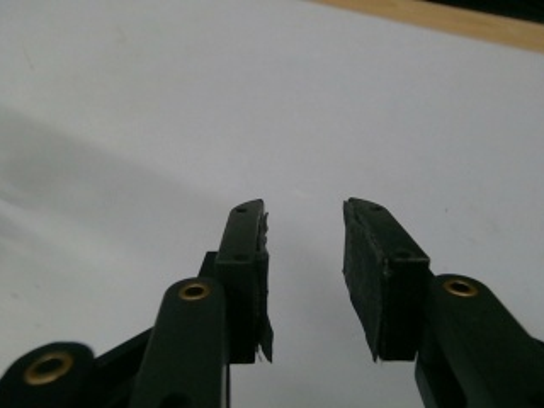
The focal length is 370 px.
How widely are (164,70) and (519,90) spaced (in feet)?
0.830

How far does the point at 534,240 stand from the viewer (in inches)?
7.11

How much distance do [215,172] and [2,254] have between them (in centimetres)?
11.7

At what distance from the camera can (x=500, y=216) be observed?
18.9 centimetres

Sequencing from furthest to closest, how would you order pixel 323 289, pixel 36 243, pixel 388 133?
pixel 388 133, pixel 36 243, pixel 323 289

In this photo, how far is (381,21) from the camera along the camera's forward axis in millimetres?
308

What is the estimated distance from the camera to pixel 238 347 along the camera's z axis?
7.5 cm

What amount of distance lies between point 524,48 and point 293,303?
27.4 cm

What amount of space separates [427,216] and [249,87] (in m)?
0.149

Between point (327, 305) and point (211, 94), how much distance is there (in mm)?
167

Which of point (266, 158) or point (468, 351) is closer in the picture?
point (468, 351)

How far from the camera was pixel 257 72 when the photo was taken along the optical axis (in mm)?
271

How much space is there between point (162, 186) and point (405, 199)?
0.135 m

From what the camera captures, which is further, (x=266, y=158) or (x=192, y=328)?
(x=266, y=158)

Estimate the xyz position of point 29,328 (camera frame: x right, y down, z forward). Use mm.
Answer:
(-109, 56, 165)

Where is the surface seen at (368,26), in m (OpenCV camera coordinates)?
(0.080, -0.147, 0.304)

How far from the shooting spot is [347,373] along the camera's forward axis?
14.8 cm

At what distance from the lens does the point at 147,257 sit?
0.184 meters

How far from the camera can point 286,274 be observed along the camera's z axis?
0.175 metres

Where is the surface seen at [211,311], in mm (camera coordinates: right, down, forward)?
(-11, 19, 65)

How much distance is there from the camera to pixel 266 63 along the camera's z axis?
278 mm

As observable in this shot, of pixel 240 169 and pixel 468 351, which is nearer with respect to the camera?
pixel 468 351

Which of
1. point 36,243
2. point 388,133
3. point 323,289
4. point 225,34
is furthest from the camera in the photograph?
point 225,34
